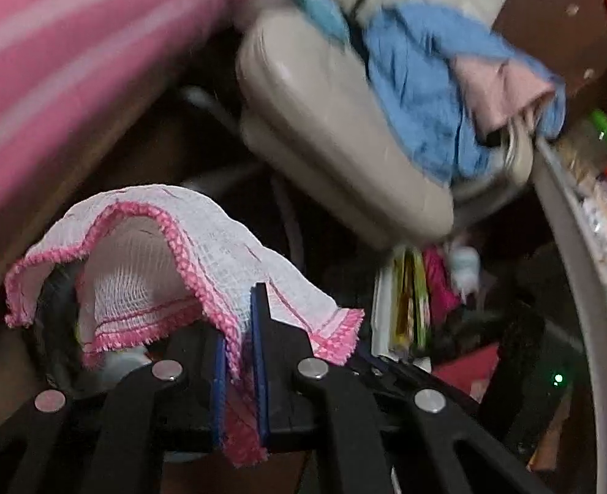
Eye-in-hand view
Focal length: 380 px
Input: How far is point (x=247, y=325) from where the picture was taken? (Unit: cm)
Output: 11.0 centimetres.
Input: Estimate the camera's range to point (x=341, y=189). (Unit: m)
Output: 0.603 metres.
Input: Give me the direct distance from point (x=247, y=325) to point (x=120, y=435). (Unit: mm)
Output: 56 millimetres.
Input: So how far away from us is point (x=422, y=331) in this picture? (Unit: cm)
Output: 78.6 centimetres.
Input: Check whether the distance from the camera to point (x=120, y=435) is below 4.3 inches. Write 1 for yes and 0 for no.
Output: 1
